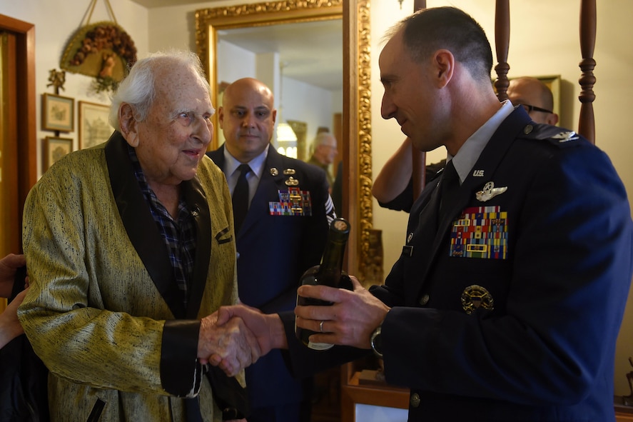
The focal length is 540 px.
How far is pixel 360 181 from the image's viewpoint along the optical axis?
9.86ft

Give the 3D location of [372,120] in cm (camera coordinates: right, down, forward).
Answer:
(31, -50, 296)

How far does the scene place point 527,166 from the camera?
1003mm

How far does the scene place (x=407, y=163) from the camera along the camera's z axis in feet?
6.98

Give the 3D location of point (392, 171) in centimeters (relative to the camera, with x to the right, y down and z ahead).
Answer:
(31, -16, 215)

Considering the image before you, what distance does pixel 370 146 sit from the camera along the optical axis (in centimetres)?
298

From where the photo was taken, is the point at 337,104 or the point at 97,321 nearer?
the point at 97,321

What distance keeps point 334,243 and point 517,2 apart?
7.45ft

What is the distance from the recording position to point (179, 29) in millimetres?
4051

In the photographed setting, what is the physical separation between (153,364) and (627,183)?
2.25m

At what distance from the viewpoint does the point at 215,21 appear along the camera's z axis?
12.6 ft

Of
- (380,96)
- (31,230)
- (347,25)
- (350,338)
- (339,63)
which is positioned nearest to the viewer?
(350,338)

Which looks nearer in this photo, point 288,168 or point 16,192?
point 288,168

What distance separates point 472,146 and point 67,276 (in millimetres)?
939

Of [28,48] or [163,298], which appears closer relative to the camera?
[163,298]

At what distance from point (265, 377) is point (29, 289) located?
1.12m

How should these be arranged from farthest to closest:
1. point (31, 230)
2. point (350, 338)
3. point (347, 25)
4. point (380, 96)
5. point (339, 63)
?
point (339, 63) > point (380, 96) > point (347, 25) > point (31, 230) > point (350, 338)

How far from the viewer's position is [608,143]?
8.25ft

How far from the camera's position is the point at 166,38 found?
4098 millimetres

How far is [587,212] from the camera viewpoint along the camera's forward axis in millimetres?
887

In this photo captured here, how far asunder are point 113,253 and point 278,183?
3.65 feet

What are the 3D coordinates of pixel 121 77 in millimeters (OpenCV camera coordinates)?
(-1413, -968, 3885)

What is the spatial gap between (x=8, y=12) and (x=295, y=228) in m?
2.26
